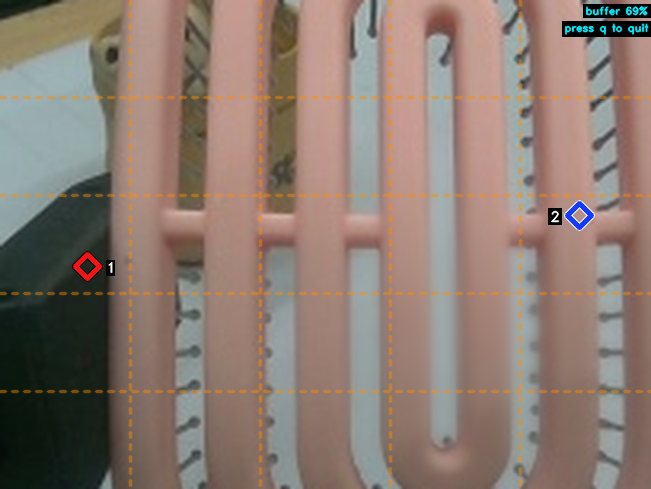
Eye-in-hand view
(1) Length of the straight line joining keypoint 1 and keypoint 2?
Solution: 5.1 cm
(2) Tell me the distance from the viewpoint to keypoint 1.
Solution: 7.3 cm
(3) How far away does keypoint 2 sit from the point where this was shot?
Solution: 7.2 cm
